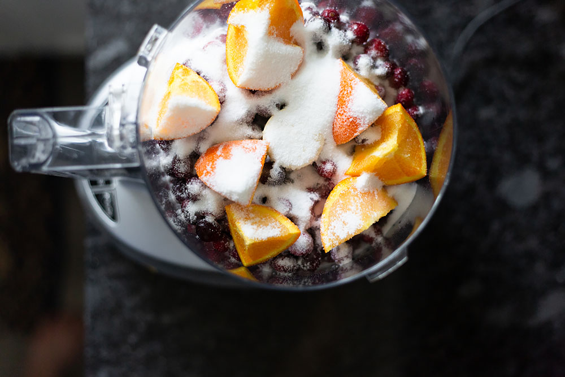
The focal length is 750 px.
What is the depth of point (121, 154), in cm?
46.3
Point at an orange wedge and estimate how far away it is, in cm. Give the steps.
Location: (442, 156)
Endpoints: (434, 195), (451, 112)
Span in the image = sqrt((451 - 434)^2 + (195 - 112)^2) = 85 px
Physical span ≈ 5.1 cm
Distance from the camera = focal length * physical span / span in the image = 750 * 5.1 / 85 = 45.0 cm
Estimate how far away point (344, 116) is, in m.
0.411
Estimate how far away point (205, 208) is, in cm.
42.2
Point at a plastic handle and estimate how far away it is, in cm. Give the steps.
Location: (74, 142)
Endpoints: (9, 138), (135, 144)
Span in the image = sqrt((135 - 9)^2 + (144 - 138)^2) = 126 px
Physical span ≈ 7.8 cm
Distance from the camera = focal length * physical span / span in the image = 750 * 7.8 / 126 = 46.4 cm
